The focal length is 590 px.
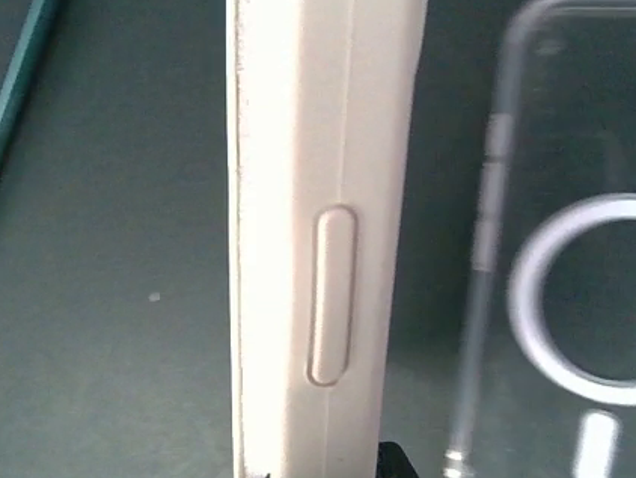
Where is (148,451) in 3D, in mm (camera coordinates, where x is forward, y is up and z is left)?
(210, -77, 62)

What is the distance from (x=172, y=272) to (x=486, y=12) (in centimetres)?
12.5

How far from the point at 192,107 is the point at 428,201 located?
3.22 inches

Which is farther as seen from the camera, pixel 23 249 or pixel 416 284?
pixel 23 249

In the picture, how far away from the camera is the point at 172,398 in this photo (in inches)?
8.05

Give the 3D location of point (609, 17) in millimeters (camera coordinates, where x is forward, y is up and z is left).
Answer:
(148, 55, -73)

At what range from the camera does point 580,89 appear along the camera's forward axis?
0.15 metres

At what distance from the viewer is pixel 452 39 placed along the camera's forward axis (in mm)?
161

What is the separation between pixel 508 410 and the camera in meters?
0.16

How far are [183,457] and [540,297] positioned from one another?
13.3cm

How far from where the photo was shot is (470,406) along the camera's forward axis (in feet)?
0.55

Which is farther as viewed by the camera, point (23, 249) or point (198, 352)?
point (23, 249)

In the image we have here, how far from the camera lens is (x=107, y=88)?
0.20 meters

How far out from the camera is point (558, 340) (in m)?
0.16

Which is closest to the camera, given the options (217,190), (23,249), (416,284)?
(416,284)

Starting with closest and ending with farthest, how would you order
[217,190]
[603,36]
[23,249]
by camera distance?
[603,36], [217,190], [23,249]

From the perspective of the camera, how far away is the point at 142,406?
209 mm

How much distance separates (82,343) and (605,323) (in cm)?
17.5

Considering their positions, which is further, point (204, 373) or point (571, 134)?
point (204, 373)

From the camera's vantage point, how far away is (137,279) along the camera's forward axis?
0.20 meters

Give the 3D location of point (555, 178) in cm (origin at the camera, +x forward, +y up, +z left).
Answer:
(15.5, 1.6, -6.2)

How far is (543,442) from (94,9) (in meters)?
0.20
